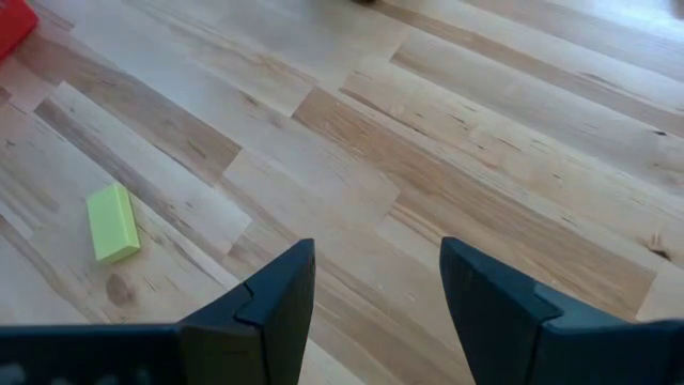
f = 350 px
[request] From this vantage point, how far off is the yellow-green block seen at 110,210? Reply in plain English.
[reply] Along the camera's viewing axis, the yellow-green block seen at 110,210 is 28.6 cm out.
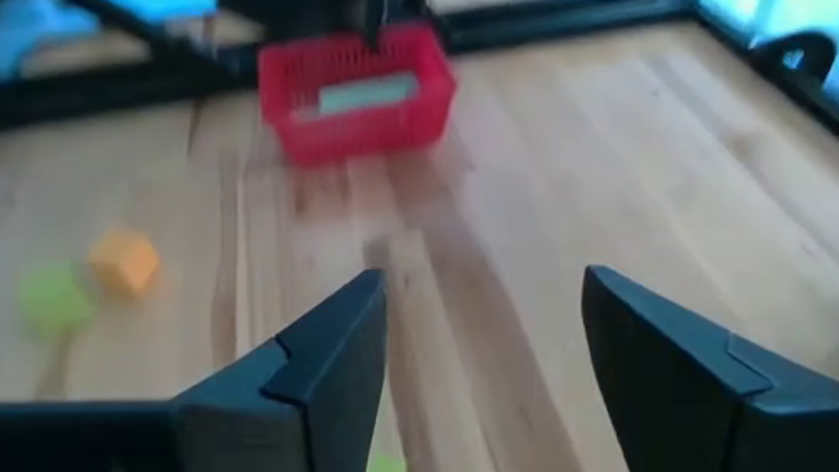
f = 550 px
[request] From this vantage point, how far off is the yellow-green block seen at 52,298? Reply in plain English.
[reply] Along the camera's viewing axis, the yellow-green block seen at 52,298 is 33.6 cm out.
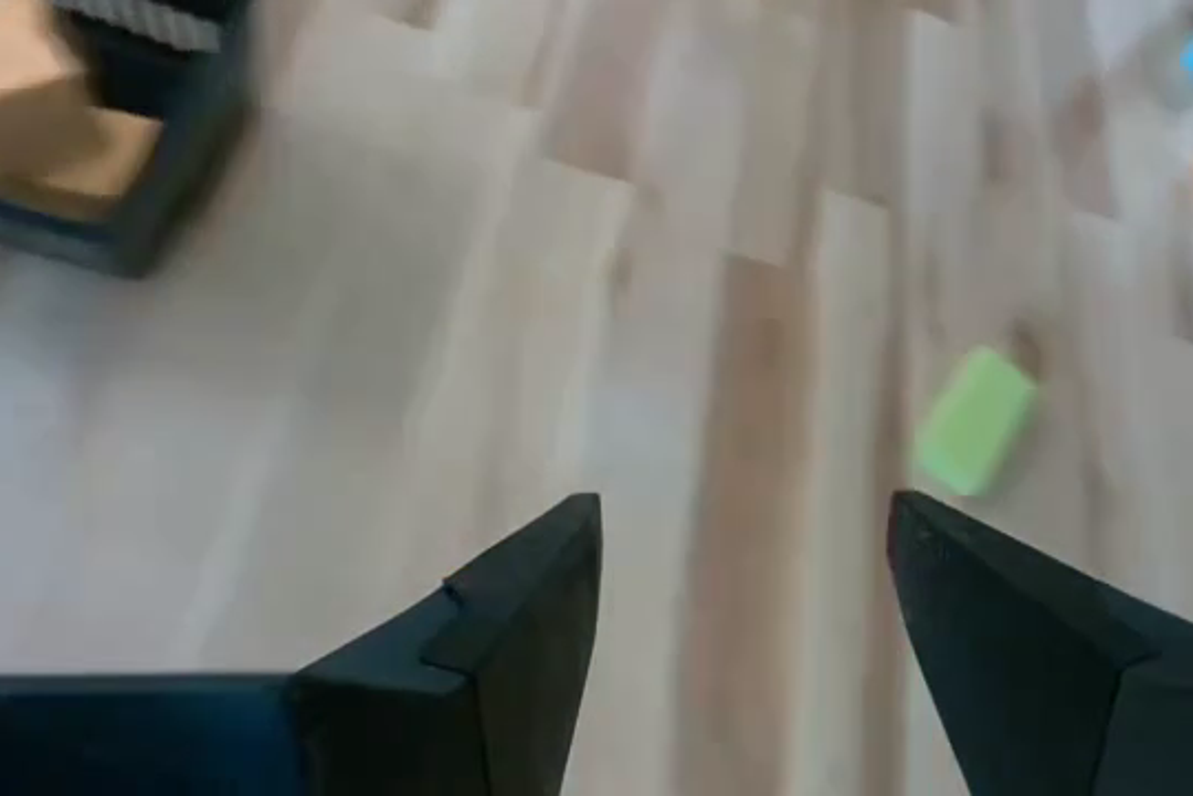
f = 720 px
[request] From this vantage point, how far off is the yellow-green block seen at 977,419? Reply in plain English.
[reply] Along the camera's viewing axis, the yellow-green block seen at 977,419 is 30.7 cm out.
